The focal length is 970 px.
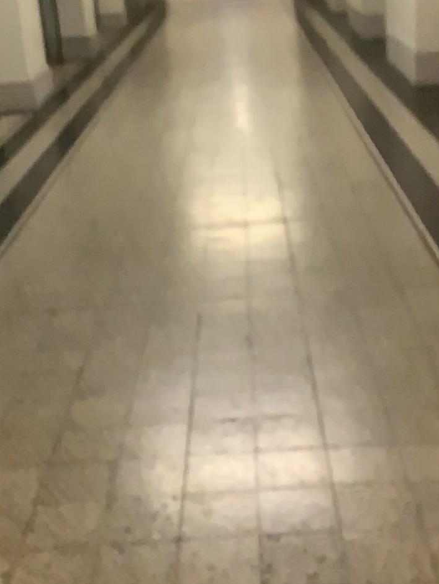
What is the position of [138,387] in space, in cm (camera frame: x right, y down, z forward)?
(-27, 32, 328)

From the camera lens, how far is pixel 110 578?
7.78ft

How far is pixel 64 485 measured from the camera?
109 inches

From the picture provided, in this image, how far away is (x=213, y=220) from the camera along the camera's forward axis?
4.88m

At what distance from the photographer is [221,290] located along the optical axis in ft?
13.2

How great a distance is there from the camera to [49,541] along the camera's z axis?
8.28 feet

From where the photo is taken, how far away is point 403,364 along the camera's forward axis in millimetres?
3277

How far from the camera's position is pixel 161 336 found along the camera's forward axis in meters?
3.65

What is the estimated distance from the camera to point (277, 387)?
3203mm

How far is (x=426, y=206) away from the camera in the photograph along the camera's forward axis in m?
4.81
